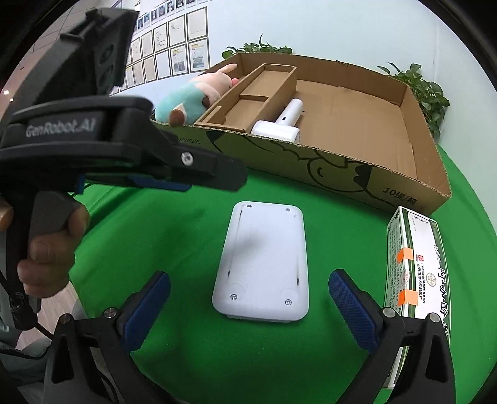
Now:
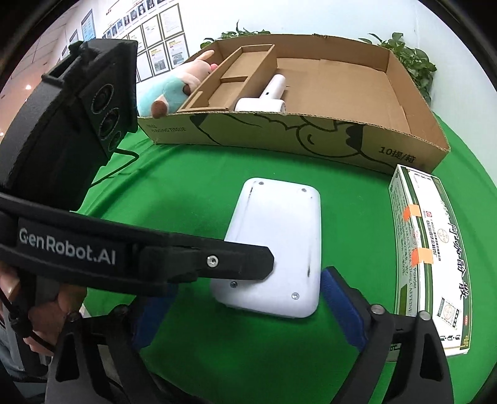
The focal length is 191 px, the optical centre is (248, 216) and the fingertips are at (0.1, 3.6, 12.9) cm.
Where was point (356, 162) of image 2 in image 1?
[360, 198]
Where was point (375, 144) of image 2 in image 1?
[381, 184]
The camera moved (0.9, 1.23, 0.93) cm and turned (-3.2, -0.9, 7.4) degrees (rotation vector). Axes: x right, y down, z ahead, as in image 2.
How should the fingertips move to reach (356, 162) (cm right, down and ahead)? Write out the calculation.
Same point in image 1: (360, 198)
Lens distortion: too large to triangulate
Depth ≈ 18.9 cm
Right of the camera ≈ 12.6 cm
Down from the camera ≈ -6.3 cm
Offset = (right, down, depth) - fingertips = (12.6, -6.3, 18.9) - (0.1, 3.6, 12.9) = (12.5, -9.9, 6.0) cm
Between the fingers? no
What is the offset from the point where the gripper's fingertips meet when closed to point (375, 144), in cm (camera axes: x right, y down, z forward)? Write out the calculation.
Same point in image 1: (381, 184)
Lens distortion: too large to triangulate
Depth ≈ 15.7 cm
Right of the camera ≈ 13.4 cm
Down from the camera ≈ -7.6 cm
Offset = (right, down, depth) - fingertips = (13.4, -7.6, 15.7) - (0.1, 3.6, 12.9) = (13.3, -11.2, 2.8) cm
Between the fingers? no
